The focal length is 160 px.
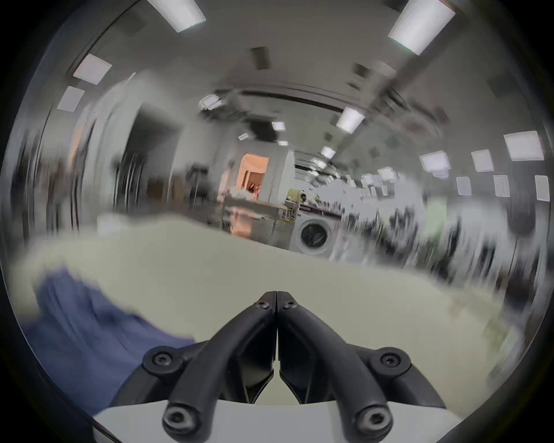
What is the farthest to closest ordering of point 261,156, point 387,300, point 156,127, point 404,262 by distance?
point 261,156 → point 156,127 → point 404,262 → point 387,300

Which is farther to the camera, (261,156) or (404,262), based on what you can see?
(261,156)

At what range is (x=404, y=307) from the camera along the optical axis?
0.484 meters

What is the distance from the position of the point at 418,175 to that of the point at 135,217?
9.598 metres

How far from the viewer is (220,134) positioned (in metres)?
6.197

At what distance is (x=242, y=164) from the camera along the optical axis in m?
7.146

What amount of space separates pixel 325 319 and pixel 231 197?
1.929 meters

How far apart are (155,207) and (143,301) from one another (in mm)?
4231

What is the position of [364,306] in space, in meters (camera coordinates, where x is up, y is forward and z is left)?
(-0.315, 0.501, -0.325)

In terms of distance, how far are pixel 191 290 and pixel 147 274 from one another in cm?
17.0

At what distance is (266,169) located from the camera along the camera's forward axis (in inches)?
274.36

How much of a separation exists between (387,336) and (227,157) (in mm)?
7149

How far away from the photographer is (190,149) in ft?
16.924

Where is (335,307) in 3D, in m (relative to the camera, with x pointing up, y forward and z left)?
(-0.291, 0.488, -0.198)

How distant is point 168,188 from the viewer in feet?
15.319

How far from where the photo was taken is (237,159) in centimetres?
704.3

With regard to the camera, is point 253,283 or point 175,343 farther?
point 253,283

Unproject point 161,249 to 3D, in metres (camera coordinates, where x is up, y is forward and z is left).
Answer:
(-0.121, 0.583, 0.502)

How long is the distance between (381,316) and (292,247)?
172.1cm

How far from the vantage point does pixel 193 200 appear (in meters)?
5.630

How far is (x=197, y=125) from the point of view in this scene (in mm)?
5001

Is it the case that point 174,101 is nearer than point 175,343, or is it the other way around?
point 175,343

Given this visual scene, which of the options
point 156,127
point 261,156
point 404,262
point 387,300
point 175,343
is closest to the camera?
point 175,343
